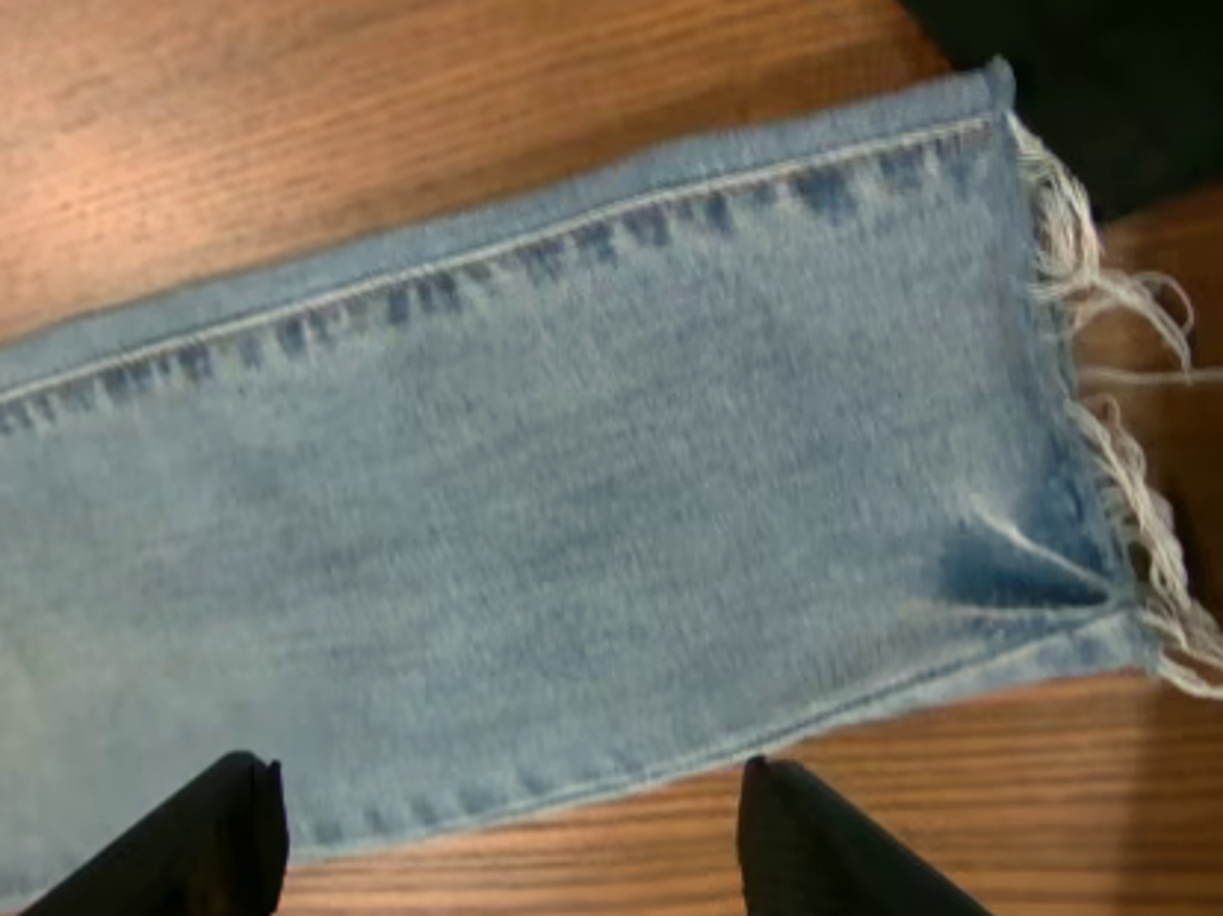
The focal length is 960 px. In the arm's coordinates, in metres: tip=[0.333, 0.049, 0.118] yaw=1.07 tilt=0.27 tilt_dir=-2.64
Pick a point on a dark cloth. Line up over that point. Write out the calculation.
Dark cloth: at (1165, 25)
Spot straight below the gripper: (646, 449)
Gap right in the image ≈ 0.084 m
Gap up in the image ≈ 0.084 m
Image right, in the arm's axes = (cos(yaw), sin(yaw)) = (cos(1.07), sin(1.07)) = (0.480, 0.877)
Image up, in the arm's axes = (-sin(yaw), cos(yaw)) = (-0.877, 0.480)
Move = gap right × image right + gap up × image up = 0.084 × (0.480, 0.877) + 0.084 × (-0.877, 0.480) = (-0.033, 0.114) m
Goal = tip + move = (0.333, 0.049) + (-0.033, 0.114) = (0.300, 0.163) m
Distance to move = √((-0.033)² + 0.114²) = 0.119 m
Lined up already (within 0.02 m)? 0.119 ≥ 0.02, so no
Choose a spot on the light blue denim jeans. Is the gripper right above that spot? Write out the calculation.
Light blue denim jeans: at (610, 483)
Spot straight below the gripper: (646, 449)
Gap right in the image ≈ -0.008 m
Gap up in the image ≈ -0.009 m
Image right, in the arm's axes = (cos(yaw), sin(yaw)) = (cos(1.07), sin(1.07)) = (0.480, 0.877)
Image up, in the arm's axes = (-sin(yaw), cos(yaw)) = (-0.877, 0.480)
Move = gap right × image right + gap up × image up = -0.008 × (0.480, 0.877) + (-0.009) × (-0.877, 0.480) = (0.004, -0.011) m
Goal = tip + move = (0.333, 0.049) + (0.004, -0.011) = (0.337, 0.038) m
Distance to move = √(0.004² + (-0.011)²) = 0.012 m
Lined up (within 0.02 m)? 0.012 < 0.02, so yes
